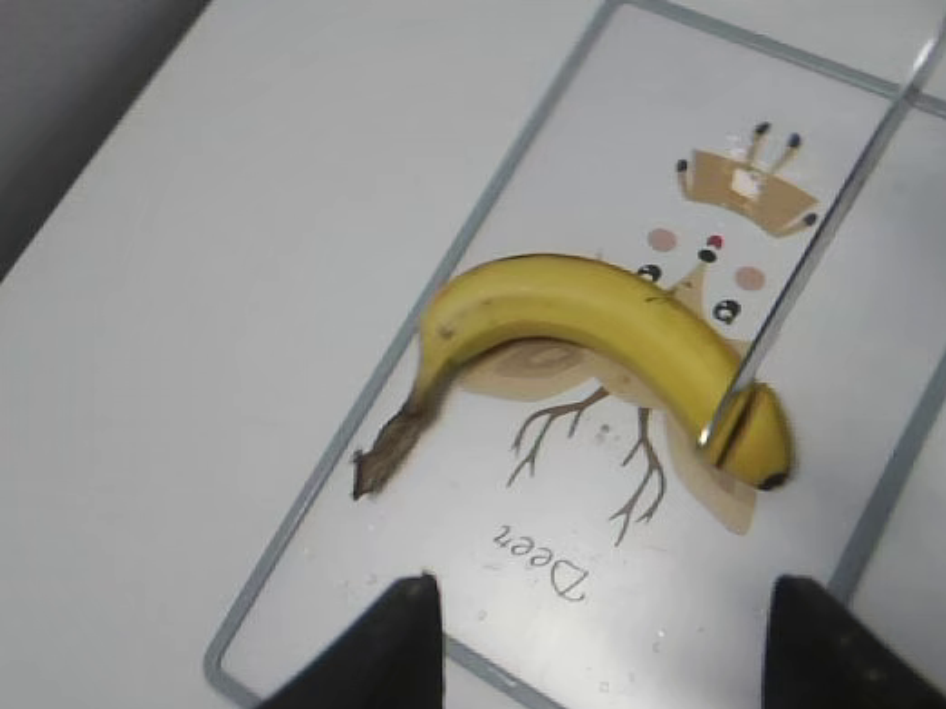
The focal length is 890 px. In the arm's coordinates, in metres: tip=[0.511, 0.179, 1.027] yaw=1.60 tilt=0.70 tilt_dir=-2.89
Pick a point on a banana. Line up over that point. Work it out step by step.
Banana: pixel (580, 329)
Where the gripper would land: (704, 687)
Offset right in the picture ≈ -0.042 m
Offset up in the picture ≈ 0.137 m
Picture right, in the arm's axes = (cos(yaw), sin(yaw)) = (cos(1.60), sin(1.60)) = (-0.029, 1.000)
Picture up, in the arm's axes = (-sin(yaw), cos(yaw)) = (-1.000, -0.029)
Move = offset right · picture right + offset up · picture up = -0.042 · (-0.029, 1.000) + 0.137 · (-1.000, -0.029) = (-0.136, -0.046) m
New position = tip + move = (0.511, 0.179) + (-0.136, -0.046) = (0.375, 0.133) m
Distance to move = √((-0.136)² + (-0.046)²) = 0.144 m
Lined up to begin with (within 0.02 m)? 0.144 ≥ 0.02, so no
